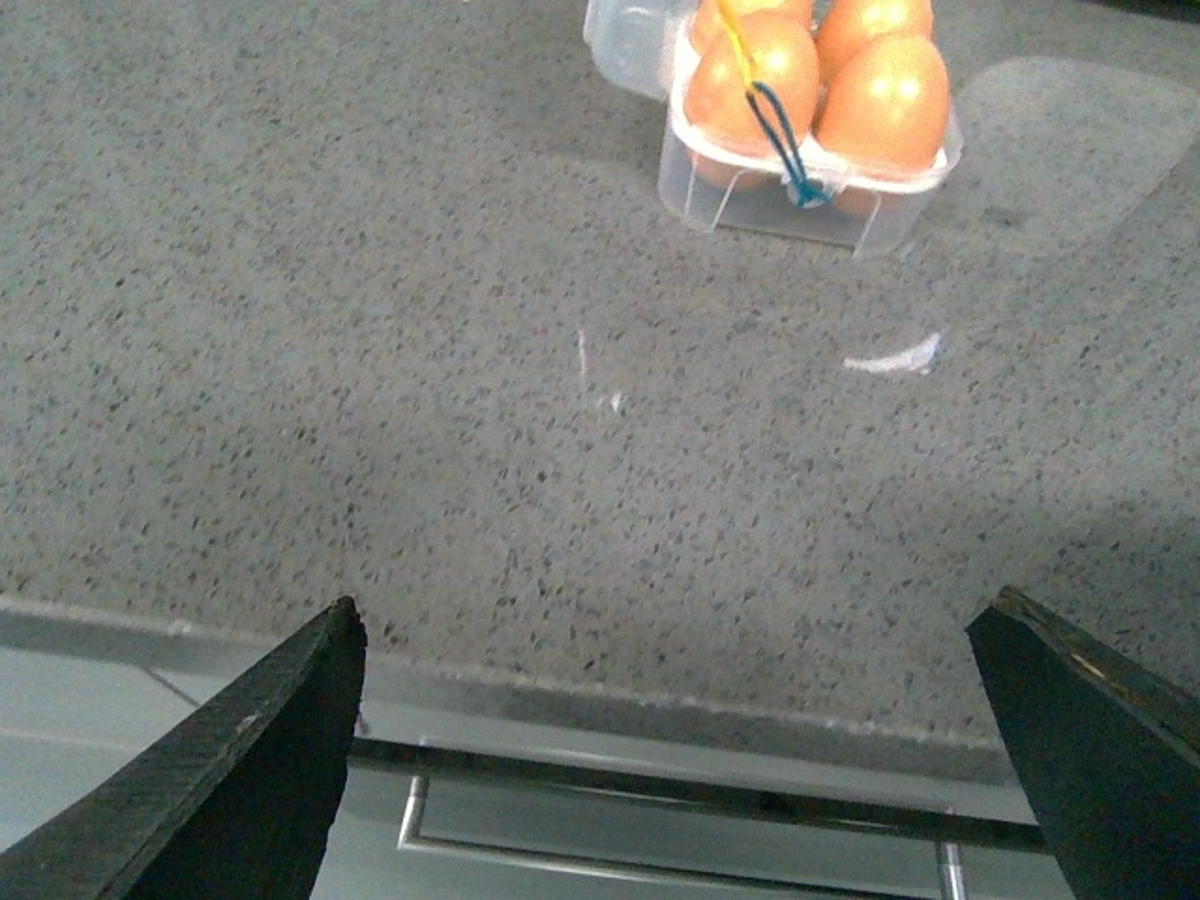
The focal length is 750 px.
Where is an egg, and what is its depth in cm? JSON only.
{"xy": [885, 117], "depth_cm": 23.6}
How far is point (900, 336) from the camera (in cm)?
25.0
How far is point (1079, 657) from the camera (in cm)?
8.4
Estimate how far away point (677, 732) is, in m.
0.183
